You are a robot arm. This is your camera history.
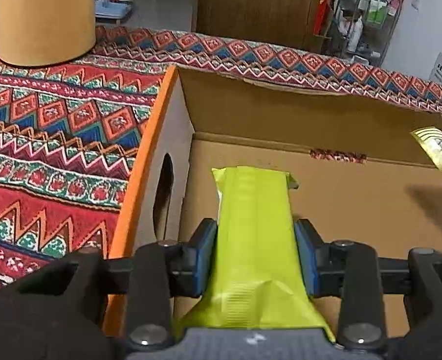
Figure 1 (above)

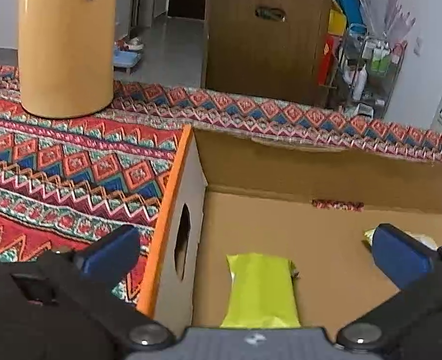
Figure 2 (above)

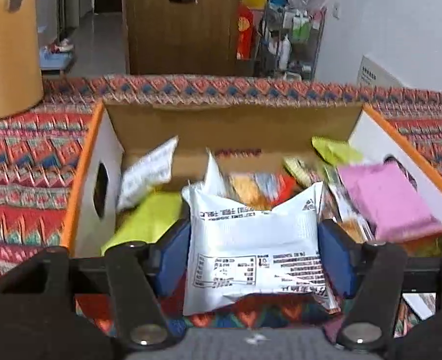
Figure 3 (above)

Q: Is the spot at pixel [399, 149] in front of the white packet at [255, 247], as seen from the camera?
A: No.
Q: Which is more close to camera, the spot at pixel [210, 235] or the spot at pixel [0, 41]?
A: spot at pixel [210, 235]
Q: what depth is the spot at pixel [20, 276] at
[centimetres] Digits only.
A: 8
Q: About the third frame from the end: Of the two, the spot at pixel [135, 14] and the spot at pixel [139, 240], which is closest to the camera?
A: spot at pixel [139, 240]
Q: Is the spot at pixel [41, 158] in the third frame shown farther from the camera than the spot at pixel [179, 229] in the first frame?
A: Yes.
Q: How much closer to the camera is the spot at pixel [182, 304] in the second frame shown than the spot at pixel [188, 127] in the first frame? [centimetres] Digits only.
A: 8
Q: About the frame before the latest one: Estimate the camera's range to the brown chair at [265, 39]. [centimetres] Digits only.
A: 101
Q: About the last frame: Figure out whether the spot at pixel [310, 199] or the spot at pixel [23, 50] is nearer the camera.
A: spot at pixel [310, 199]
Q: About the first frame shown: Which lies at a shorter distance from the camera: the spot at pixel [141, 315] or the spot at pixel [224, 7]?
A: spot at pixel [141, 315]
